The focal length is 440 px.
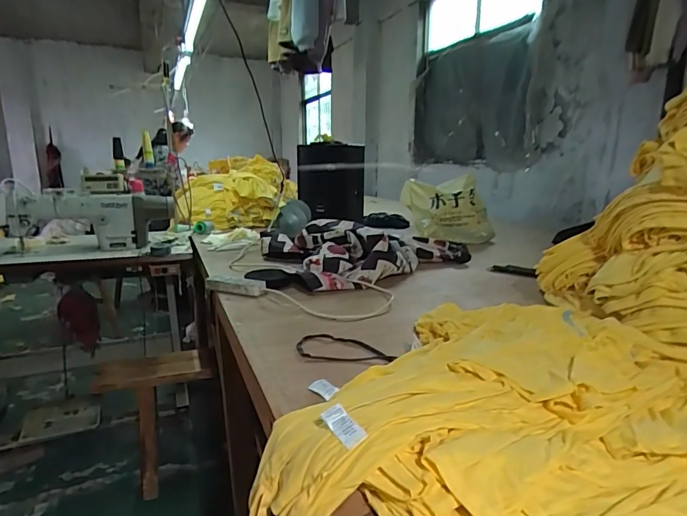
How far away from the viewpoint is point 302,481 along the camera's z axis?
491mm

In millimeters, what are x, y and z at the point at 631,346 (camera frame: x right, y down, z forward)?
(469, 144, 718)

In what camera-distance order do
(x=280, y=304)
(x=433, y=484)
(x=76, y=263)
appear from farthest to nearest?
1. (x=76, y=263)
2. (x=280, y=304)
3. (x=433, y=484)

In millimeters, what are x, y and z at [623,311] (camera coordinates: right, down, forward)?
(512, 97, 808)

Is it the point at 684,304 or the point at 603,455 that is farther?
the point at 684,304

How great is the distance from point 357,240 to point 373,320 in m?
0.46

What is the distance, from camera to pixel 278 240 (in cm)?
157.4

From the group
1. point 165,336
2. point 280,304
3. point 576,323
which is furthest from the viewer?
point 165,336

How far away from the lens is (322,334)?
0.92m

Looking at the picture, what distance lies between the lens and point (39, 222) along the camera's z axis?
1.56m

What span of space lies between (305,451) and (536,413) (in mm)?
310

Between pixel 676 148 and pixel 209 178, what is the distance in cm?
203.3

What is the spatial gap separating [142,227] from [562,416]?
172.6cm

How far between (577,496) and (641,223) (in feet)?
1.68

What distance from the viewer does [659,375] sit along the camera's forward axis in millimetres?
663

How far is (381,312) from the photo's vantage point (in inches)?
41.25

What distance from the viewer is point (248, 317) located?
1038 millimetres

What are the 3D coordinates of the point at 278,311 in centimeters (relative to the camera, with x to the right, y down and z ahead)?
(-16.0, 13.1, 109.1)

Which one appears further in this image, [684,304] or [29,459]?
[29,459]

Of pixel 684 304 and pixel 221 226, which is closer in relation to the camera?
pixel 684 304

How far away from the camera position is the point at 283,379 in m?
0.74

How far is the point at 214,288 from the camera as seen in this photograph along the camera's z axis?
1.22m

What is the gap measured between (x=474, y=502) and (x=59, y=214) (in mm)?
1706
